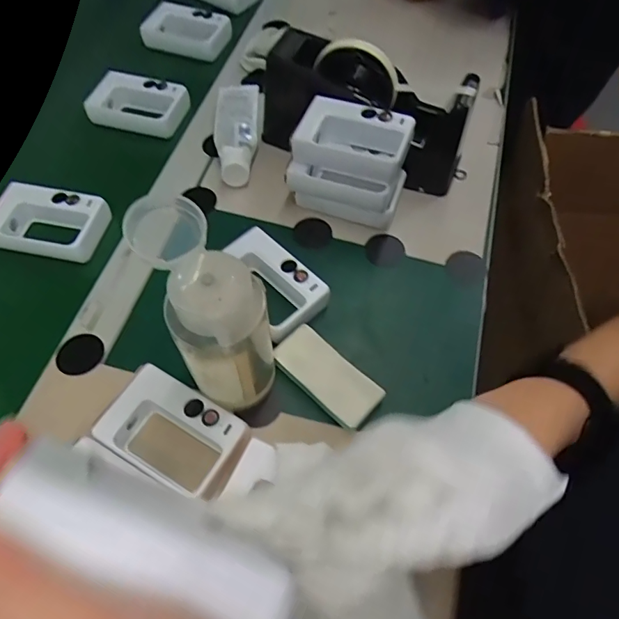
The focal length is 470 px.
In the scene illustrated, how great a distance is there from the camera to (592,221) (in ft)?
2.82

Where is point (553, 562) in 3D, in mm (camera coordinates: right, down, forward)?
(165, 170, 309)

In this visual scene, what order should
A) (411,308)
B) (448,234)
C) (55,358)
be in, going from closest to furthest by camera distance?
(55,358) → (411,308) → (448,234)

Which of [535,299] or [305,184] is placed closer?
[305,184]

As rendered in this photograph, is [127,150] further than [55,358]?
Yes

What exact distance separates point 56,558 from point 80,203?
0.40 m

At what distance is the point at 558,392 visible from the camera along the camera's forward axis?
26.2cm

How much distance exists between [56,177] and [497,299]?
1.739ft

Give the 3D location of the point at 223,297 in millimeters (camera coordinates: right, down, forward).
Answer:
(-47, -6, 259)

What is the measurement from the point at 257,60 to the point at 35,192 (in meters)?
0.29

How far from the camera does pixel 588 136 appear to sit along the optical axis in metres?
0.65

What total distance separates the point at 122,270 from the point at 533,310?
447mm

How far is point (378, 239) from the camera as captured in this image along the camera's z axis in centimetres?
45.6

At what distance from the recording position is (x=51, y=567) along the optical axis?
118 millimetres

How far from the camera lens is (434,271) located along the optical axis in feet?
1.45

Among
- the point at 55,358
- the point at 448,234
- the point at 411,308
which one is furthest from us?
the point at 448,234

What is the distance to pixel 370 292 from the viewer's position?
0.43 m

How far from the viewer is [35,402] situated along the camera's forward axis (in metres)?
0.36

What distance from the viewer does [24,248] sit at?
43.6 centimetres

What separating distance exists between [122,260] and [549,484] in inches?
14.41

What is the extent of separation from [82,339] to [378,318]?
25.6 centimetres

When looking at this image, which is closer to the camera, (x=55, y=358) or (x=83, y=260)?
(x=55, y=358)

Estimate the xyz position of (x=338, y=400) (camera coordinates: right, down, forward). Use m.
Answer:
(0.022, 0.070, 0.356)
